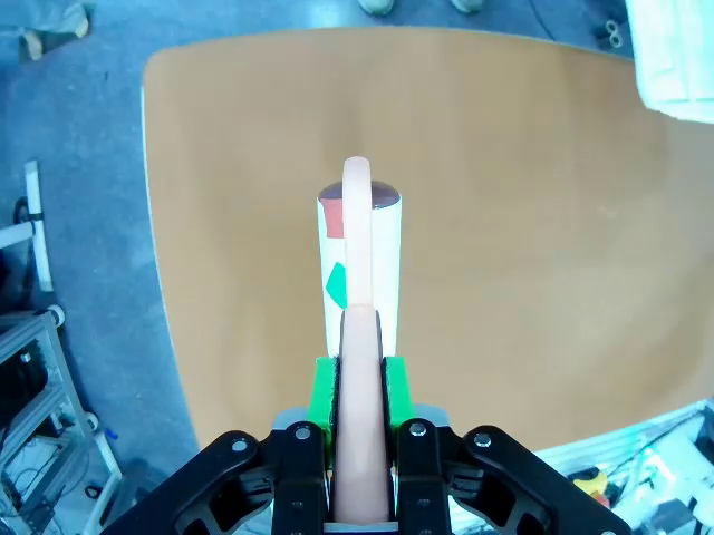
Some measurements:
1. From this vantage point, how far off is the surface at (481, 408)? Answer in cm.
It's 52.8cm away.
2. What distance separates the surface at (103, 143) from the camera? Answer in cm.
Approximately 116.3cm.
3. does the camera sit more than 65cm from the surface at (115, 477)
Yes.
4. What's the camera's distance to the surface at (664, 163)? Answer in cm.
That's 44.8cm.
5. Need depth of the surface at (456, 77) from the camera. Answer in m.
I'd say 0.415m.
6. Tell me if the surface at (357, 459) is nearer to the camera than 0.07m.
No.
